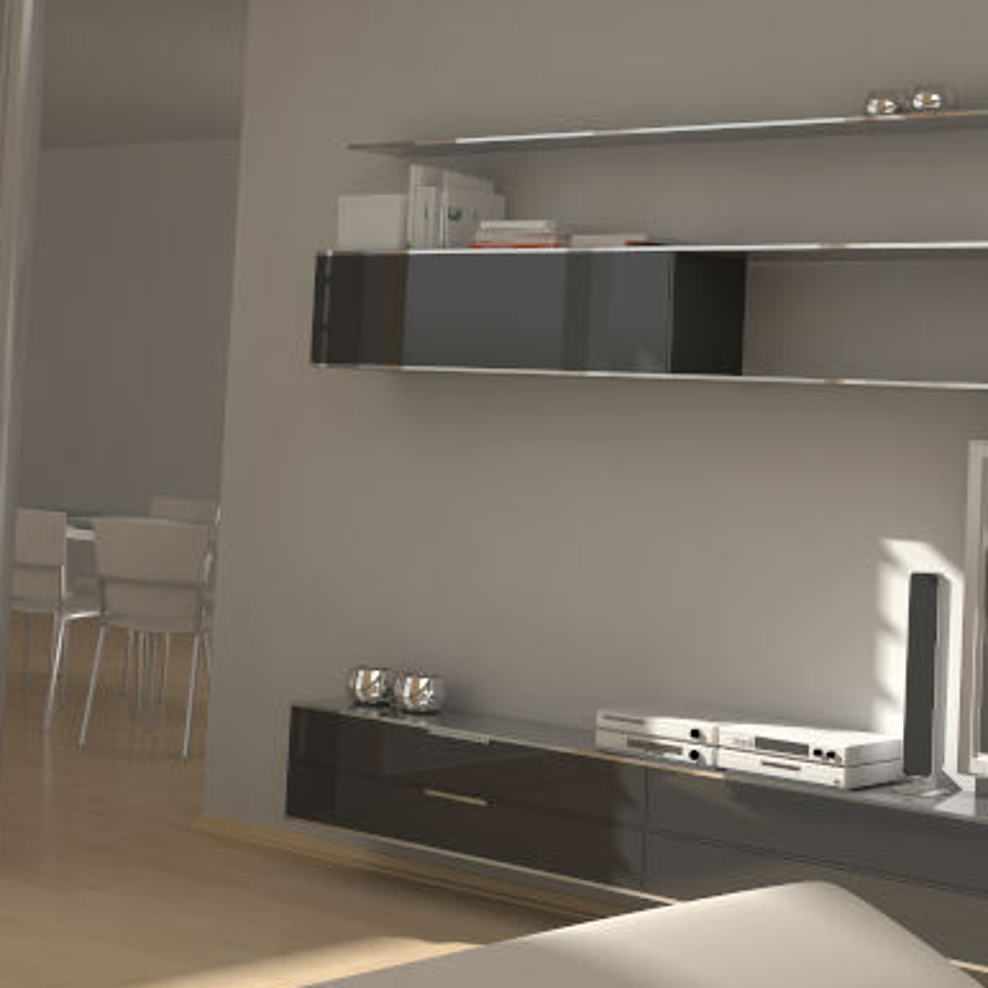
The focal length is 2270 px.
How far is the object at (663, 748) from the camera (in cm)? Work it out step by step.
Edges: (596, 739), (716, 757)
True size ≈ 29.0 cm
Size in the image = √((716 - 596)² + (757 - 739)²) = 121 px
Distance = focal length × true size / size in the image = 2270 × 29.0 / 121 = 544.0 cm
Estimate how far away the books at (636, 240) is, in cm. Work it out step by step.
Edges: (570, 244), (703, 244)
True size ≈ 32.8 cm
Size in the image = 703 - 570 = 133 px
Distance = focal length × true size / size in the image = 2270 × 32.8 / 133 = 559.8 cm
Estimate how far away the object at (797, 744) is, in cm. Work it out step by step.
Edges: (716, 737), (902, 753)
True size ≈ 42.4 cm
Size in the image = √((902 - 716)² + (753 - 737)²) = 187 px
Distance = focal length × true size / size in the image = 2270 × 42.4 / 187 = 514.7 cm
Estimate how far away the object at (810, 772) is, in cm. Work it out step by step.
Edges: (716, 765), (903, 775)
True size ≈ 42.6 cm
Size in the image = √((903 - 716)² + (775 - 765)²) = 187 px
Distance = focal length × true size / size in the image = 2270 × 42.6 / 187 = 517.1 cm
